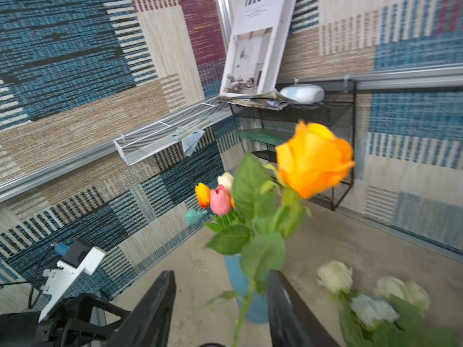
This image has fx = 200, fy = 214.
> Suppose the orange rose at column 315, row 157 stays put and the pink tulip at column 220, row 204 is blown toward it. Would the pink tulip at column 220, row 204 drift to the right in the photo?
yes
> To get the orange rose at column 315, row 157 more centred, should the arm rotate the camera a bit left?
no
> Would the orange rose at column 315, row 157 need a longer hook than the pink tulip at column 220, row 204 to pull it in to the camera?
no
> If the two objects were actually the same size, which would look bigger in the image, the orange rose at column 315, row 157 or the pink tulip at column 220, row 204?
the orange rose
